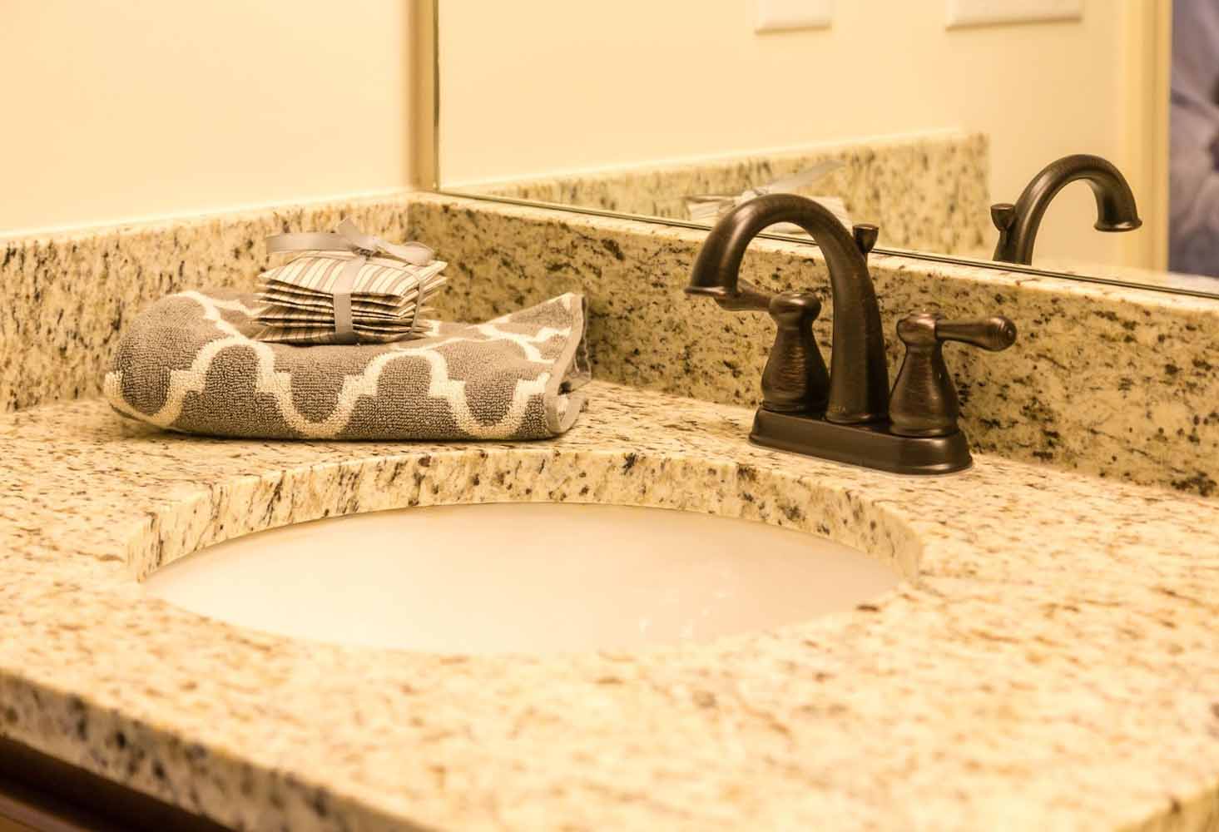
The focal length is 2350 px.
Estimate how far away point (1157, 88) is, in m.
1.32
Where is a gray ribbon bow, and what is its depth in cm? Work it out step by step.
Pixel: (354, 265)
Edge pixels: (267, 252), (433, 260)
Size in pixels = sqrt((433 - 267)**2 + (260 - 252)**2) = 166 px
Physical size ~ 10.9 cm
Depth = focal length * physical size / size in pixels = 2350 * 10.9 / 166 = 154.3 cm
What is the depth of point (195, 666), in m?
1.10
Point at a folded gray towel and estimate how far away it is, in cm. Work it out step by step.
Pixel: (350, 383)
Edge pixels: (109, 375), (587, 379)
Size in pixels = sqrt((587 - 109)**2 + (379 - 375)**2) = 478 px
Physical size ~ 29.3 cm
Depth = focal length * physical size / size in pixels = 2350 * 29.3 / 478 = 144.0 cm
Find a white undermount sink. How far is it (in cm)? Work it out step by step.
Pixel: (522, 576)
Edge pixels: (150, 582), (894, 576)
Size in pixels = sqrt((894 - 150)**2 + (582 - 576)**2) = 744 px
Physical size ~ 44.5 cm
Depth = focal length * physical size / size in pixels = 2350 * 44.5 / 744 = 140.6 cm
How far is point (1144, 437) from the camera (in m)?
1.35
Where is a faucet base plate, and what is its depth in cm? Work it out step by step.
Pixel: (859, 445)
Edge pixels: (752, 430), (972, 459)
Size in pixels = sqrt((972 - 752)**2 + (459 - 430)**2) = 222 px
Physical size ~ 13.0 cm
Depth = focal length * physical size / size in pixels = 2350 * 13.0 / 222 = 137.6 cm
